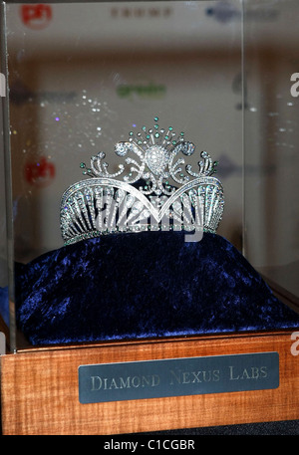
[request] Does the crown seen at column 145, row 189 lie farther from the camera than the silver nameplate seen at column 178, row 376? Write 1 for yes and 0 for no.
[reply] 1
[request] What is the Euclidean distance between the crown seen at column 145, row 189 and the silver nameplate seen at column 178, row 376, in inches? Digits only.
[reply] 9.2
[request] How far away from the viewer does the spot at pixel column 100, row 300 sit, in inches? Digits only.
[reply] 36.0
[request] please estimate depth for the spot at pixel column 175, row 229
In inches, please. Digits only.
[reply] 39.6
[request] At what distance from the camera does the spot at pixel column 232, row 259 appear, in inches? Digits only.
[reply] 38.3
[request] the depth at the spot at pixel column 149, row 337, in inches? Digits only.
[reply] 35.0
